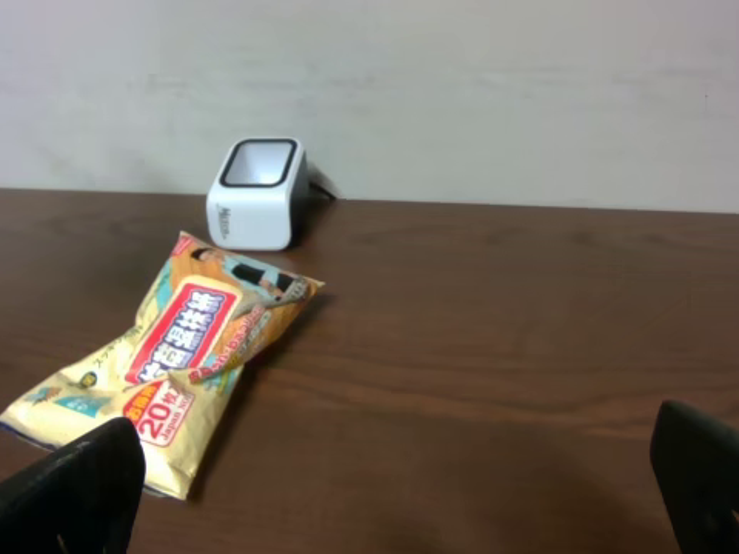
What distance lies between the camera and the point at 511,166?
0.557m

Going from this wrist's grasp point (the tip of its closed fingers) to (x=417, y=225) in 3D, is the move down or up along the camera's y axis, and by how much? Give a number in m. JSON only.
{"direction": "up", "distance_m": 0.091}

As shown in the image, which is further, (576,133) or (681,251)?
(576,133)

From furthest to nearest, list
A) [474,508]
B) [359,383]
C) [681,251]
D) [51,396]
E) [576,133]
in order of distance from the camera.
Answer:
[576,133], [681,251], [359,383], [51,396], [474,508]

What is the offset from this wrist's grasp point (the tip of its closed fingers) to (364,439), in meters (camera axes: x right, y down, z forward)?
(-0.006, 0.064, 0.210)

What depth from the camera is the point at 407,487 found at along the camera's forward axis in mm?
275

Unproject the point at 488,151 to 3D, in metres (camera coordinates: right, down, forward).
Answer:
(0.134, -0.140, 0.554)

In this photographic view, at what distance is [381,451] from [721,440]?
23.8cm

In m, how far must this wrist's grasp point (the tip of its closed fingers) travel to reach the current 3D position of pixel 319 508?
0.197

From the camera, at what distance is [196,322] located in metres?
0.340

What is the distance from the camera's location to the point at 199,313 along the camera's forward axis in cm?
34.5

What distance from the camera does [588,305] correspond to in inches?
15.89

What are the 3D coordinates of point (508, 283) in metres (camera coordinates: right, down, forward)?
(0.123, 0.006, 0.438)

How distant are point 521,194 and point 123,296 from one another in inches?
16.94

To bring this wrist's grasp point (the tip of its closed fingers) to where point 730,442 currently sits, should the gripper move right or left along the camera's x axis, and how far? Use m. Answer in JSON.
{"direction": "right", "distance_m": 0.053}

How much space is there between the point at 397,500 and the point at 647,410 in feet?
0.551

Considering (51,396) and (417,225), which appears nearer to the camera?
(51,396)

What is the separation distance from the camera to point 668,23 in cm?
45.7

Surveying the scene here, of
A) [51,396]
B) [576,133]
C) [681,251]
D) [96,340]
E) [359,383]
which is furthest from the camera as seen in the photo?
[576,133]

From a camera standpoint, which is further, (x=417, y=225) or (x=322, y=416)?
(x=417, y=225)

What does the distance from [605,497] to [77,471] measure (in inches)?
10.42

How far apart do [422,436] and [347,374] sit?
7.6 centimetres

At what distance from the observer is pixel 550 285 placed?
0.434 m

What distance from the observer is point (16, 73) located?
63.5 centimetres

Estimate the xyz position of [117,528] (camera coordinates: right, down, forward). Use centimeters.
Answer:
(-4.3, 4.3, 8.7)

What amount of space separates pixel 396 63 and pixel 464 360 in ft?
1.105

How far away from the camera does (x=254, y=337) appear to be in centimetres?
33.9
